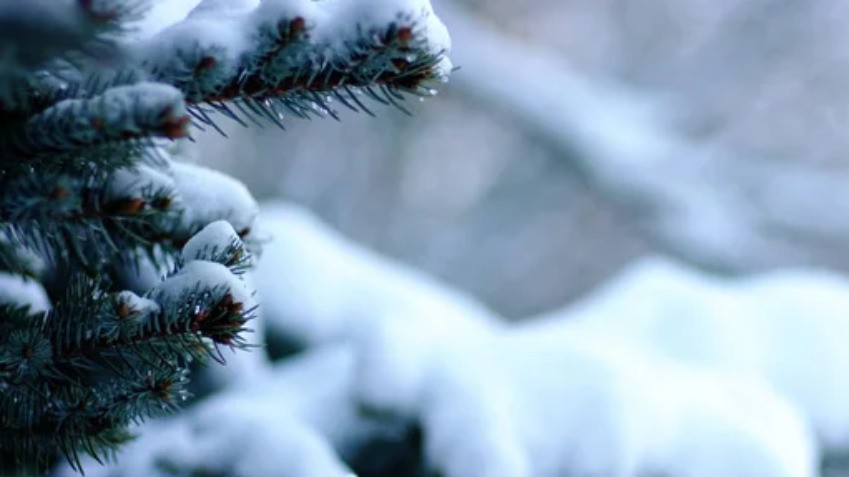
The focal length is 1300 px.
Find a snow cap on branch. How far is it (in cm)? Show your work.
Pixel: (303, 45)
Edges: (137, 55), (446, 35)
Apparent span = √((446 - 137)² + (55 - 35)²) = 310 px
Actual span ≈ 15.0 cm
Depth = focal length · actual span / apparent span = 1300 · 15.0 / 310 = 62.9 cm
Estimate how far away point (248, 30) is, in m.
0.632
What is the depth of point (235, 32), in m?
0.632
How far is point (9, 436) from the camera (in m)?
0.665
